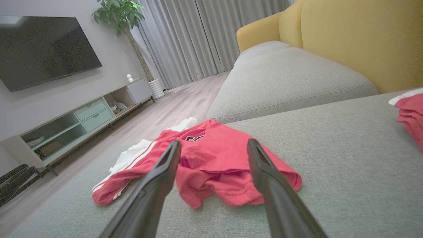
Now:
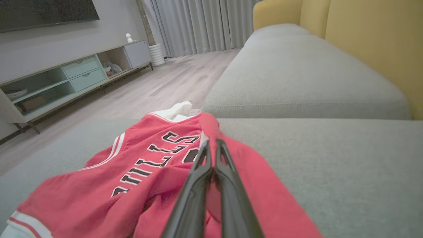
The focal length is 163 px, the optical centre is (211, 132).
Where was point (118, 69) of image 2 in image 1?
[123, 107]
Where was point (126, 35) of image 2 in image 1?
[127, 76]
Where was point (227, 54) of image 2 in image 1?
[220, 77]
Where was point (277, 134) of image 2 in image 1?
[264, 123]
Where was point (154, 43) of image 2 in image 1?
[152, 78]
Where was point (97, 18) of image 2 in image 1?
[100, 65]
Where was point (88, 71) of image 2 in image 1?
[97, 112]
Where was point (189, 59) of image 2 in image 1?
[186, 87]
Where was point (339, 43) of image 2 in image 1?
[314, 50]
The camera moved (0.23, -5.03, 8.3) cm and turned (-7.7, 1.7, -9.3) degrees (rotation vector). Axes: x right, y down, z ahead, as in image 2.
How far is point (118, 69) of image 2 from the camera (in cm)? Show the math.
In image 1: (123, 107)
Lens distortion: small
Corrected for the turn = (123, 107) rotated by (7.7, -1.7, 9.3) degrees = (121, 68)
Disparity in x = 121 - 118 = 3 px, too small to triangulate
Estimated depth ~ 232.2 cm
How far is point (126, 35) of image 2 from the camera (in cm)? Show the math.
In image 1: (127, 76)
Lens distortion: small
Corrected for the turn = (127, 76) rotated by (7.7, -1.7, 9.3) degrees = (128, 34)
Disparity in x = 128 - 126 = 2 px, too small to triangulate
Estimated depth ~ 247.6 cm
